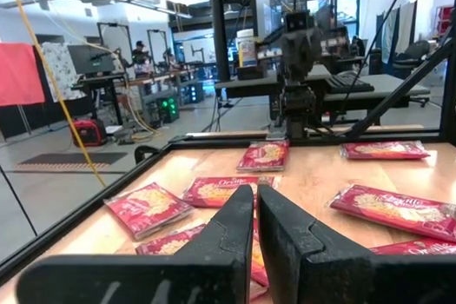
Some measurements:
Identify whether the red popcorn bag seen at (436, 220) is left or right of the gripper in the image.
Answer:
right
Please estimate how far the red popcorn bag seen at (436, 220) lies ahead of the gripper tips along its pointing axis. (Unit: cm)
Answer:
21.4 centimetres
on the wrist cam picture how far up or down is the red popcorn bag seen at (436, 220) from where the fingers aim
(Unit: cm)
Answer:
down: 15.4 centimetres
